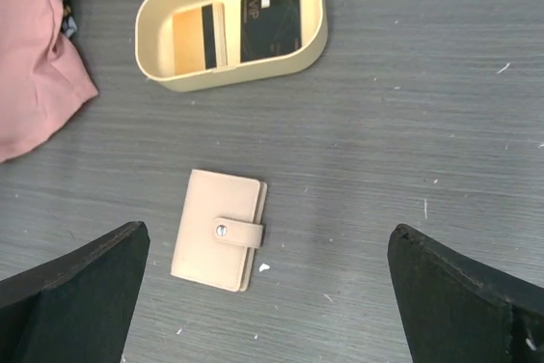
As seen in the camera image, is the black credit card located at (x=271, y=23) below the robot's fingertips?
No.
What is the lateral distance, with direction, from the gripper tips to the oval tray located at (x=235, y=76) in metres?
0.032 meters left.
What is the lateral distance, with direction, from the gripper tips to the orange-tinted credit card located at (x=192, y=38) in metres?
0.080 meters left.
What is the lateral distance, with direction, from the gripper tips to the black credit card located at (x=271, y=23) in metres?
0.003 meters right.
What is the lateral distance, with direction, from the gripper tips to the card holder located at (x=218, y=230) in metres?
0.046 meters left.
